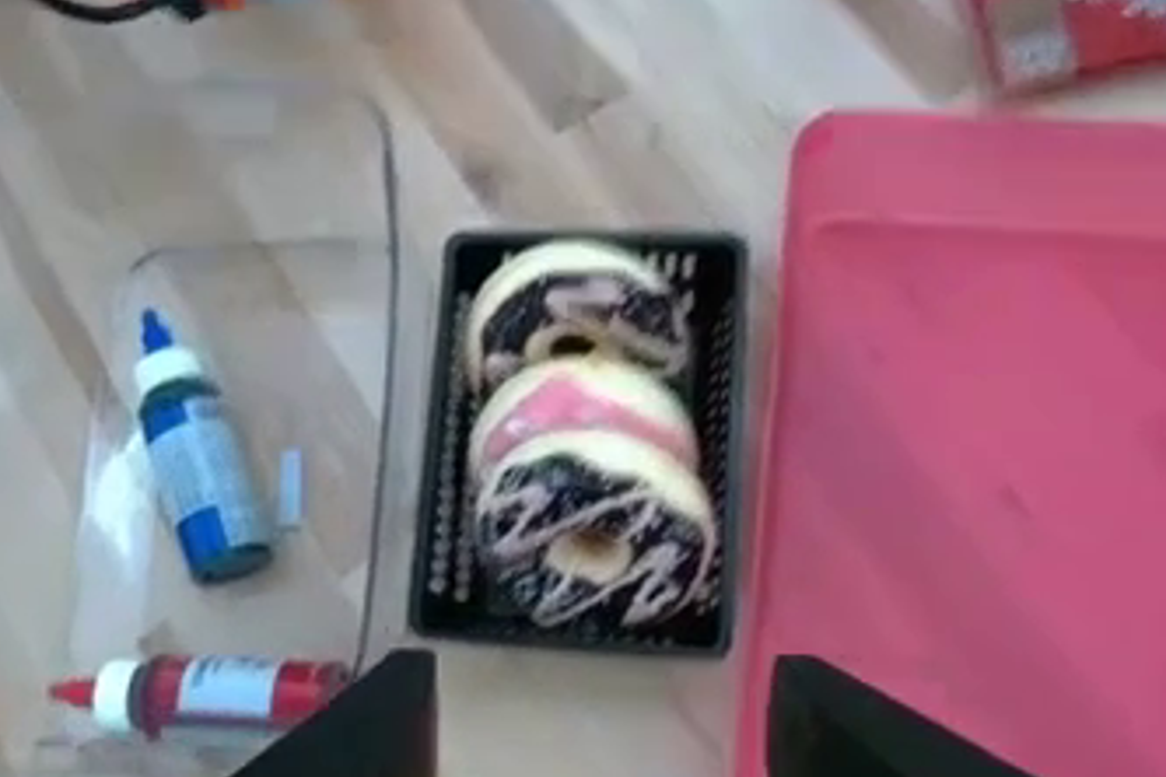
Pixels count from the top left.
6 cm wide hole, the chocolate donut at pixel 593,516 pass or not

No.

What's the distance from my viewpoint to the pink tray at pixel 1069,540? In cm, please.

About 42.1 cm.

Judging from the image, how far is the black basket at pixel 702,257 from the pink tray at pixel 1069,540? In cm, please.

approx 17.3 cm

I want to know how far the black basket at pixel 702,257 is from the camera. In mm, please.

It's about 419 mm away.

